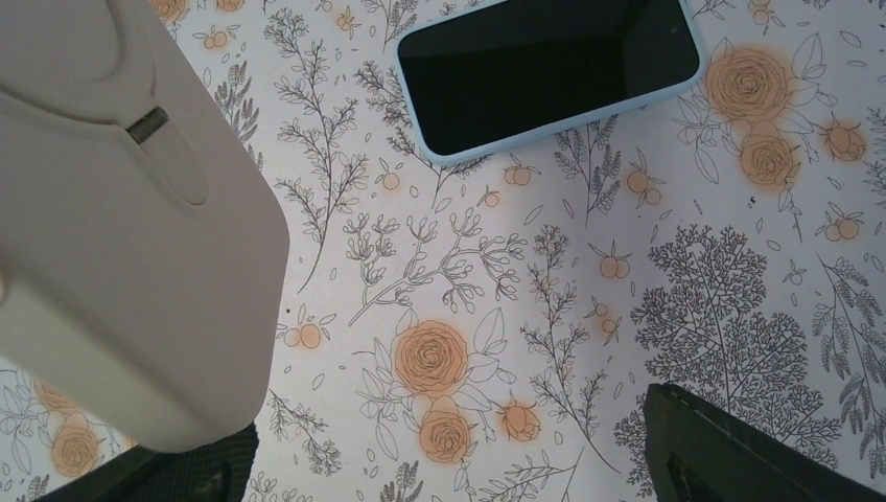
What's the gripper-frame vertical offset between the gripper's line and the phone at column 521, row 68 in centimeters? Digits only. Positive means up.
+5.9
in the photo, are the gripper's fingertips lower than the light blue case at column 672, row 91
yes
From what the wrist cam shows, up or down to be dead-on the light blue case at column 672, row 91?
up
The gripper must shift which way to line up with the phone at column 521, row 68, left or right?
right
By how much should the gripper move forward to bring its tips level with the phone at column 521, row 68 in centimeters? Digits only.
17.9
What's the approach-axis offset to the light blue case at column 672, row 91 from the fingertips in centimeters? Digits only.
17.4
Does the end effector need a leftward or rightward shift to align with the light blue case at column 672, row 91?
right
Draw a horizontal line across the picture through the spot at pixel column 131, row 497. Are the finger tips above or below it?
above
